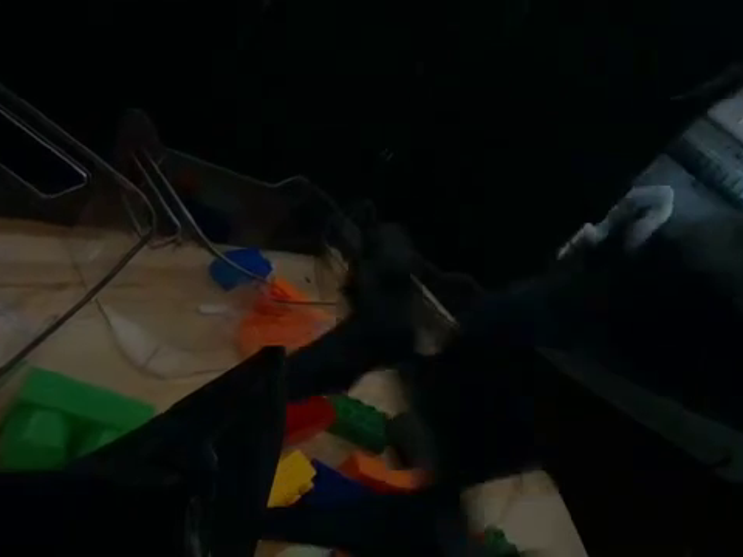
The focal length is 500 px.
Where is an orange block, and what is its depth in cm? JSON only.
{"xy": [366, 469], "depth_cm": 37.5}
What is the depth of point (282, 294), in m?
0.499
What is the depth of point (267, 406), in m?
0.086
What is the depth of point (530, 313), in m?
0.191
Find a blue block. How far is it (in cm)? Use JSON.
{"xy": [245, 256], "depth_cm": 51.5}
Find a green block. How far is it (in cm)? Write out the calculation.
Location: (362, 420)
Edges: (348, 439), (365, 404)
Size in pixels = √((365 − 348)² + (439 − 404)²) = 39 px
Real size ≈ 3.4 cm
Depth = focal length × real size ÷ size in pixels = 500 × 3.4 ÷ 39 = 43.6 cm
